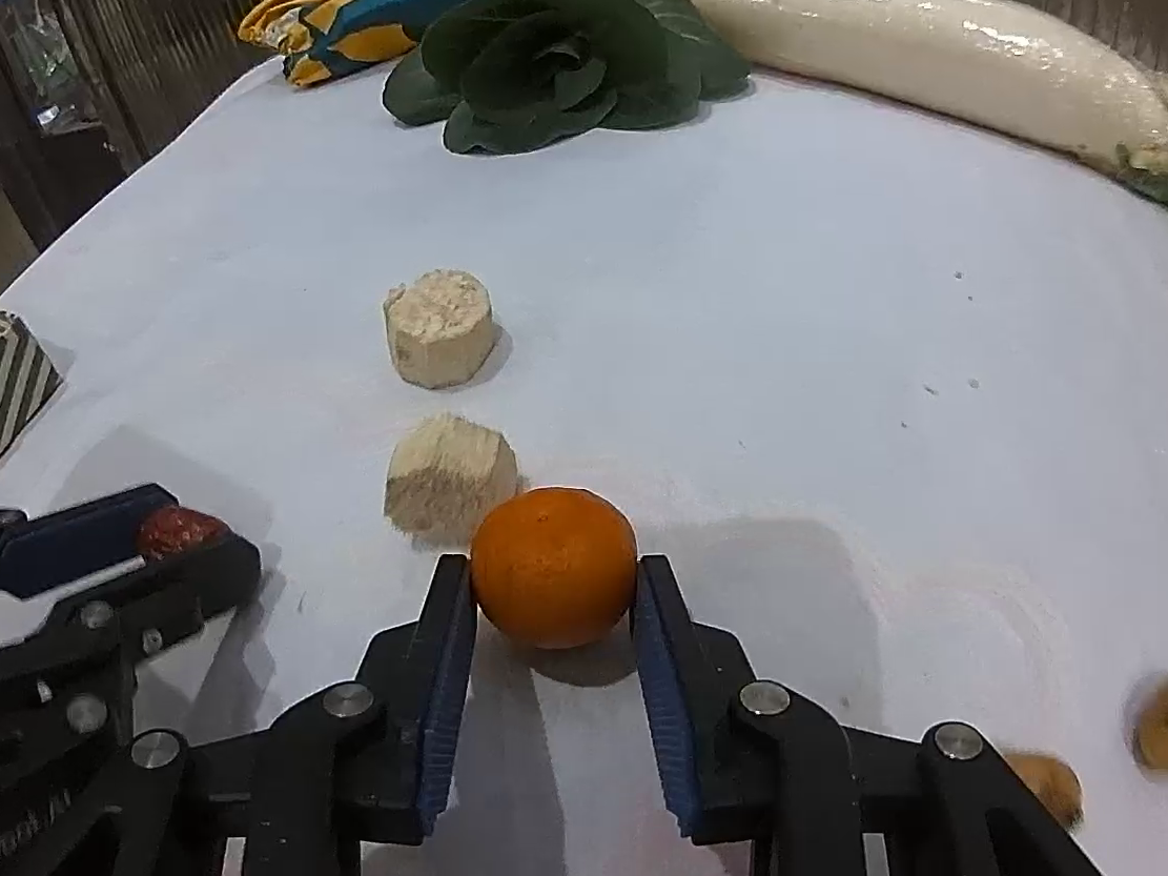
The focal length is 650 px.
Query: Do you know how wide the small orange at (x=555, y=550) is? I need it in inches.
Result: Best guess: 1.2 in.
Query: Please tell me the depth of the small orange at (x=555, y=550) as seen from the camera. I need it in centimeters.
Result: It's roughly 11.1 cm from the lens.
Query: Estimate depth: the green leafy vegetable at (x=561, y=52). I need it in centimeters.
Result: Depth: 27.5 cm.
